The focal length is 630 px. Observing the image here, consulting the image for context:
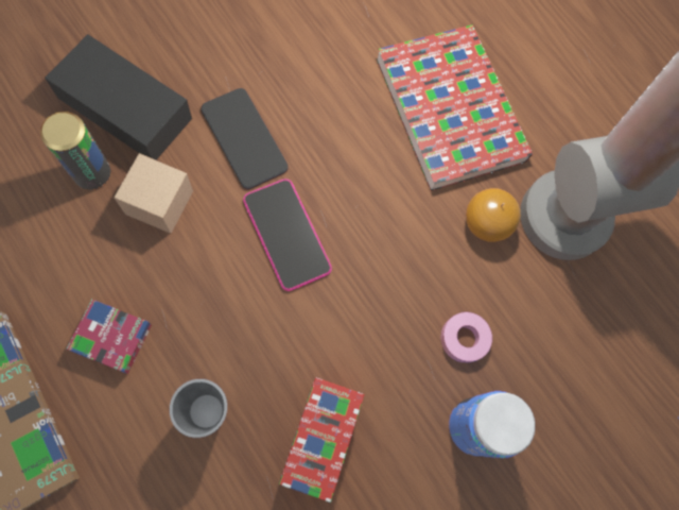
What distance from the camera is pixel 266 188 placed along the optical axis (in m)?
0.91

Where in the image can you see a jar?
(492, 425)

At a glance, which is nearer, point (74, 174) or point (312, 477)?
point (312, 477)

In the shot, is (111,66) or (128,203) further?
(111,66)

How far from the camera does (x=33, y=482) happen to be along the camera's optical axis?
761mm

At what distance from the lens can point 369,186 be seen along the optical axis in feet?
3.07

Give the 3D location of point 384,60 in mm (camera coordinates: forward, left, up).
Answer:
(970, -70, 301)

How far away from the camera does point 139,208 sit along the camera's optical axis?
0.83m

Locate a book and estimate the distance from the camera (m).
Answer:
(452,106), 0.957 m

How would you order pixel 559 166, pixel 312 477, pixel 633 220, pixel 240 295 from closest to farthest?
pixel 312 477, pixel 559 166, pixel 240 295, pixel 633 220

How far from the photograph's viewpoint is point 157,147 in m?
0.90

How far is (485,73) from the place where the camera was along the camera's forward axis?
0.98 meters

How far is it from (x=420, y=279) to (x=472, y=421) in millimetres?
228

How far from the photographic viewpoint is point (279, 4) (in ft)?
3.33

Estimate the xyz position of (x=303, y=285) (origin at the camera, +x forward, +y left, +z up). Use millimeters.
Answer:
(881, 50, -43)

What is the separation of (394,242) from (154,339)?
0.36 meters

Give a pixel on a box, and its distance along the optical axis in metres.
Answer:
(154, 193), 0.836 metres

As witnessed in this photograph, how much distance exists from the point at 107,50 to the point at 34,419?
514 millimetres

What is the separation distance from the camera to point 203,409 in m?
0.82

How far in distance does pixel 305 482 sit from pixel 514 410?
10.27 inches
